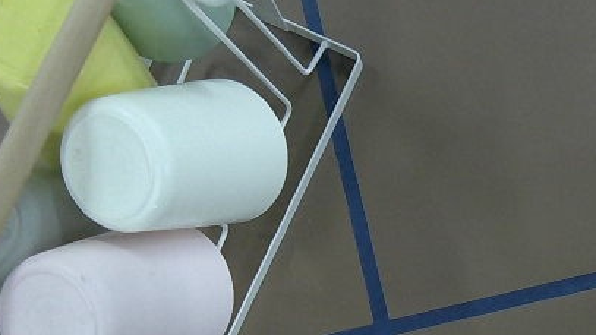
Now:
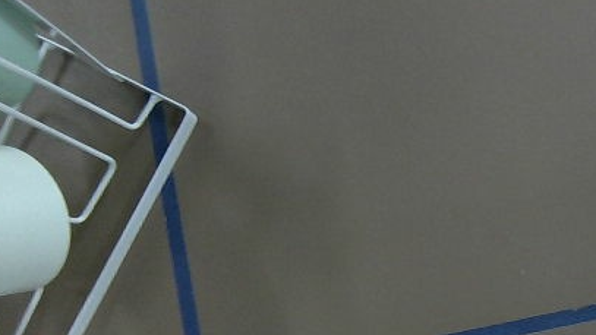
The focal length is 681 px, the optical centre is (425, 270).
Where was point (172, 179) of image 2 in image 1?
[342, 122]
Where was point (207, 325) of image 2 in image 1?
[385, 263]
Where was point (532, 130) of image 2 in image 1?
out of view
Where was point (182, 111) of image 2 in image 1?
[351, 57]
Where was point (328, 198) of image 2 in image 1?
[498, 136]
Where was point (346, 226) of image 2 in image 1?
[516, 163]
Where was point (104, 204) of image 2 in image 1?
hidden
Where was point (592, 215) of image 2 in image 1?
out of view
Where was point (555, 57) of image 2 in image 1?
out of view
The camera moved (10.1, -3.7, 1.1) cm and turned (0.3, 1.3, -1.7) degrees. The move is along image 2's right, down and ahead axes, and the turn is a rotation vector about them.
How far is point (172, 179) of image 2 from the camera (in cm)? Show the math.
In image 1: (342, 122)
Lens distortion: small
Corrected for the turn = (342, 122) rotated by (-0.3, -1.3, 1.7) degrees = (331, 123)
Disparity in x = 331 - 172 = 159 px
Pixels from centre = 331 - 425 = -94 px
Depth = (focal length * move right - pixels from centre * move ahead) / disparity = (681 * 10.1 - (-94) * 1.1) / 159 = (6878.1 - (-103.4)) / 159 = 6981.5 / 159 = 43.9 cm
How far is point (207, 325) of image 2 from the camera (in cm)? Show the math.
In image 1: (385, 263)
Lens distortion: small
Corrected for the turn = (385, 263) rotated by (-0.3, -1.3, 1.7) degrees = (370, 265)
Disparity in x = 370 - 207 = 163 px
Pixels from centre = 370 - 425 = -55 px
Depth = (focal length * move right - pixels from centre * move ahead) / disparity = (681 * 10.1 - (-55) * 1.1) / 163 = (6878.1 - (-60.5)) / 163 = 6938.6 / 163 = 42.6 cm
